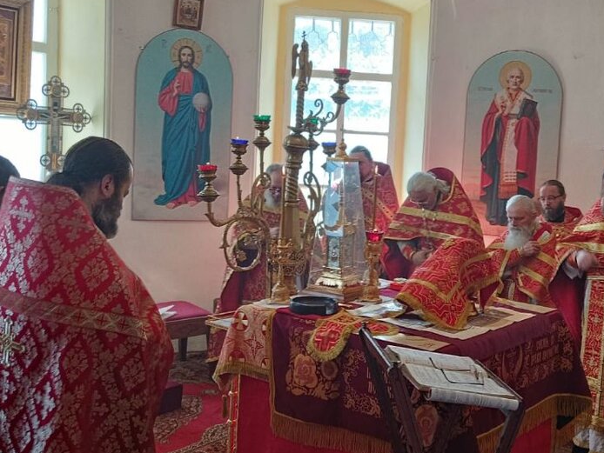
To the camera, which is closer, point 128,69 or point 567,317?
point 567,317

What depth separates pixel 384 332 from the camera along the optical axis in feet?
10.0

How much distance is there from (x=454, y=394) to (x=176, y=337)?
16.3 feet

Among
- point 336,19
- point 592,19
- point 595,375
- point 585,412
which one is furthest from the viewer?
point 336,19

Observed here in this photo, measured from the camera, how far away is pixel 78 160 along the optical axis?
248 centimetres

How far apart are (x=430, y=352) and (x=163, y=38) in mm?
5769

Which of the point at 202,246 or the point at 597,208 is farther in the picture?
the point at 202,246

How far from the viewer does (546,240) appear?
17.4 ft

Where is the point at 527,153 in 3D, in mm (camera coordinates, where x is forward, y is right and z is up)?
(7413, 2243, 725)

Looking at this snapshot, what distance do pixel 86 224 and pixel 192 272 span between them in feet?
18.4

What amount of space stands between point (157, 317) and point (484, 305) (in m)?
1.63

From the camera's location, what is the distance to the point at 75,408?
237 cm

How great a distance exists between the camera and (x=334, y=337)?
2.95 m

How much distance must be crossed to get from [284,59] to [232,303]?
3471 mm

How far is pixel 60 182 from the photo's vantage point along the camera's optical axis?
2.48 metres

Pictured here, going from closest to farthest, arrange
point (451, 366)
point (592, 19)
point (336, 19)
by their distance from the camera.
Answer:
point (451, 366) → point (592, 19) → point (336, 19)

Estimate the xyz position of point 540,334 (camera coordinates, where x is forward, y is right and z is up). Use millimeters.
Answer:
(3361, 1066, -481)

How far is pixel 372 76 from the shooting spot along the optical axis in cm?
893

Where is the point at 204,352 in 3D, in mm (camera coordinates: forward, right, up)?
(7618, -940, -1229)

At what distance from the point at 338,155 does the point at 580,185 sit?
433 cm

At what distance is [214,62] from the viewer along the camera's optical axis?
7.67 m

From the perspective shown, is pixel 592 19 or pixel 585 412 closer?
pixel 585 412

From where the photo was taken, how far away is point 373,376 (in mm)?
2355
